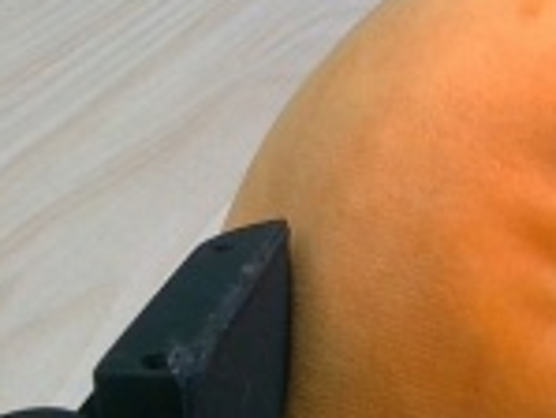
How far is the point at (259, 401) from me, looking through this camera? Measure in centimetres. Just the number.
8.1
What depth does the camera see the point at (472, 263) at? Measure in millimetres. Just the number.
80
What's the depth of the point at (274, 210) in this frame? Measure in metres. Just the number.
0.098
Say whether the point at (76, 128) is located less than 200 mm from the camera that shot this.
No.
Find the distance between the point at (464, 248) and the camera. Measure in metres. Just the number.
0.080
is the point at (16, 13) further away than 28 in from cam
No.
